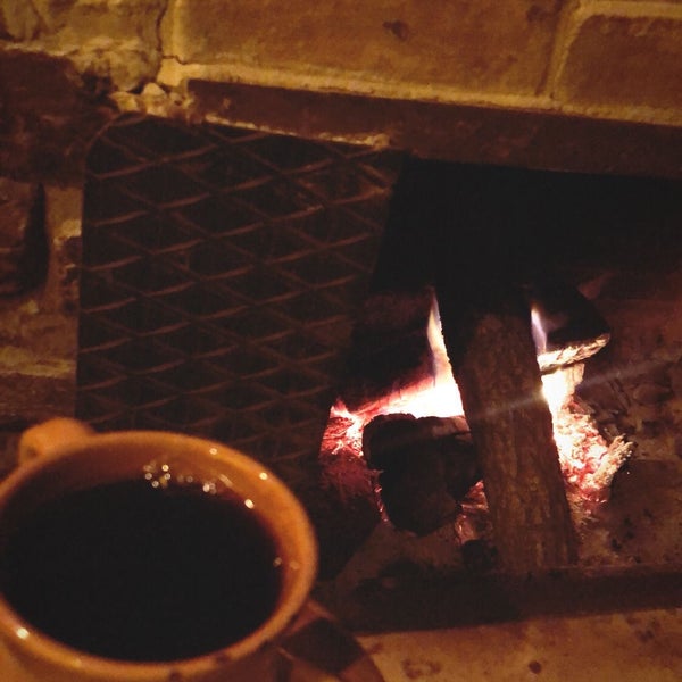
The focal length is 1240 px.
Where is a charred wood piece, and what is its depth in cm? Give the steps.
Pixel: (421, 468)
Endpoints: (399, 415), (443, 524)
Span in pixels = √((443 - 399)² + (524 - 415)²) = 118 px
Actual span ≈ 13.9 cm
Distance from the camera = focal length · actual span / span in pixels = 1240 · 13.9 / 118 = 146.1 cm
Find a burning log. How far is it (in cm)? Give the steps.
Pixel: (510, 431)
Endpoints: (481, 301), (542, 570)
Span in pixels = √((542 - 481)² + (570 - 301)²) = 276 px
Actual span ≈ 31.6 cm
Distance from the camera = focal length · actual span / span in pixels = 1240 · 31.6 / 276 = 142.0 cm
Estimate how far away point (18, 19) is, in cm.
115.2
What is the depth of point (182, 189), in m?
1.217
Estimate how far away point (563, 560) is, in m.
1.377
